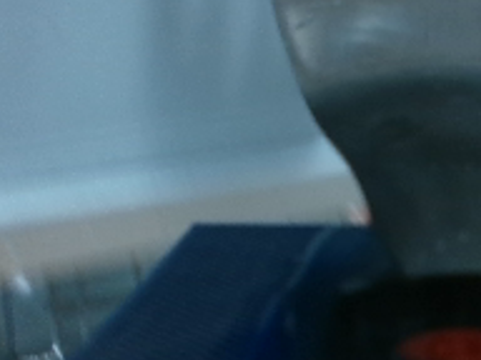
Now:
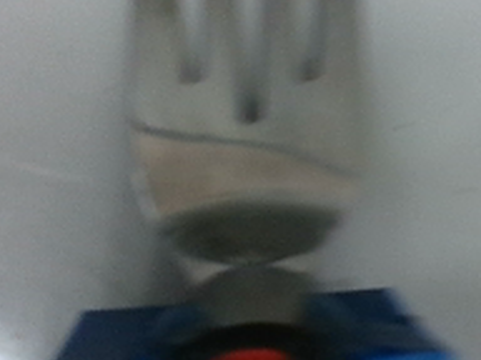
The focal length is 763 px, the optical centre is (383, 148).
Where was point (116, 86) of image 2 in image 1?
out of view
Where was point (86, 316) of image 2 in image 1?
on the gripper
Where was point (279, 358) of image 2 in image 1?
on the gripper
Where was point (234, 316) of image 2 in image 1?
on the gripper
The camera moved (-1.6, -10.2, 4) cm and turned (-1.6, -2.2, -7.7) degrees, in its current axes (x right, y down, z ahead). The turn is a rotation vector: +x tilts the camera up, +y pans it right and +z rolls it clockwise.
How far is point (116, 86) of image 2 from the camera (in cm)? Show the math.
Match in image 1: out of view, so can't triangulate
Depth by eye ~ 14.2 cm
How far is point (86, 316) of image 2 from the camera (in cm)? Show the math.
Match in image 1: it moves with the camera, so can't triangulate
Depth by eye ~ 12.0 cm
